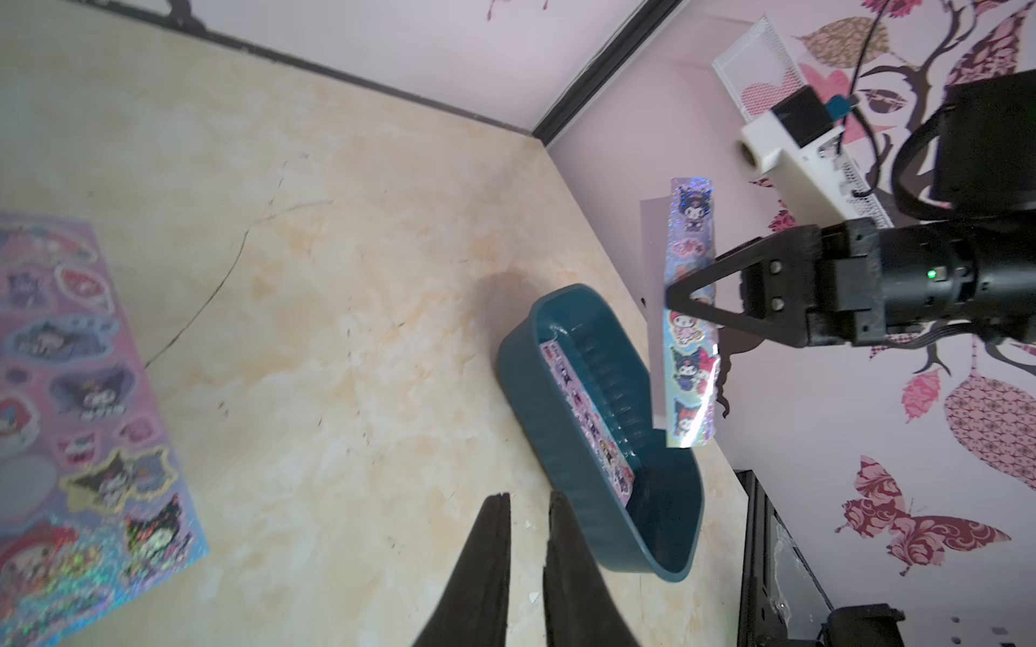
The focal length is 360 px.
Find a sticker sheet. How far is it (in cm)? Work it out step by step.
Pixel: (99, 522)
Edges: (103, 261), (103, 614)
Apparent size = 614 - 261 = 353 px
Real size: about 14.7 cm
Depth = focal length * real size / apparent size = 360 * 14.7 / 353 = 15.0 cm
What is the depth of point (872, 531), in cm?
60.2
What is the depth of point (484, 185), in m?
0.481
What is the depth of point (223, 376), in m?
0.195
